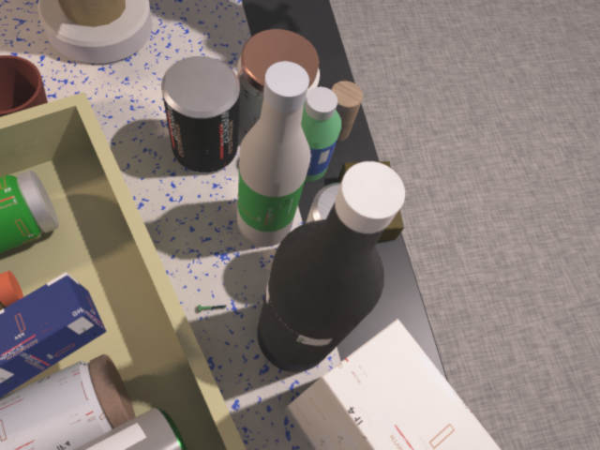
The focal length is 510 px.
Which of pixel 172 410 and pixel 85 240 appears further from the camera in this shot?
pixel 85 240

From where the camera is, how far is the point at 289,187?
0.428m

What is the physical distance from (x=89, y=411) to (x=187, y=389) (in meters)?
0.100

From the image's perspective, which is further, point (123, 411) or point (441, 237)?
point (441, 237)

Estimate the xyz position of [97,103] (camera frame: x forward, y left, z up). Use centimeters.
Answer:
(58.8, 23.4, 14.0)

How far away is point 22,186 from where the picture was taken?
1.524 ft

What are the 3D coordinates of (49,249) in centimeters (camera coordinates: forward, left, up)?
(50.7, 25.0, -2.5)

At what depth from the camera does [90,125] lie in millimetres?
489

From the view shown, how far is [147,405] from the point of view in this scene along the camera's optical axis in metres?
0.460

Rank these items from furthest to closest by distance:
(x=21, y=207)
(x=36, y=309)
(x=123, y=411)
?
(x=21, y=207) → (x=123, y=411) → (x=36, y=309)

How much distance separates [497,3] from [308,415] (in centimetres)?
197.3

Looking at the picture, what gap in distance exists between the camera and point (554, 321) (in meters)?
1.412

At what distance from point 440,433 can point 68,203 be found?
0.427m

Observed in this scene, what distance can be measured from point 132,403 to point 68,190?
0.231m

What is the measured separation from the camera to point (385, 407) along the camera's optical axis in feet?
0.918

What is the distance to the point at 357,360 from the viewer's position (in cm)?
28.9

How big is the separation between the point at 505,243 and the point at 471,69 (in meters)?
0.650

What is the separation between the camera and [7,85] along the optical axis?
53.5 cm

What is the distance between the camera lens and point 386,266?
0.551m

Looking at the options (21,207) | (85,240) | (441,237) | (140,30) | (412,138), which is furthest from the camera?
(412,138)

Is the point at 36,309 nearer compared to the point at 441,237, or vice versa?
the point at 36,309

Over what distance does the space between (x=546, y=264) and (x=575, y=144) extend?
0.473m

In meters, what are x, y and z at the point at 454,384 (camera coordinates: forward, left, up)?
(1.302, -0.394, -0.409)
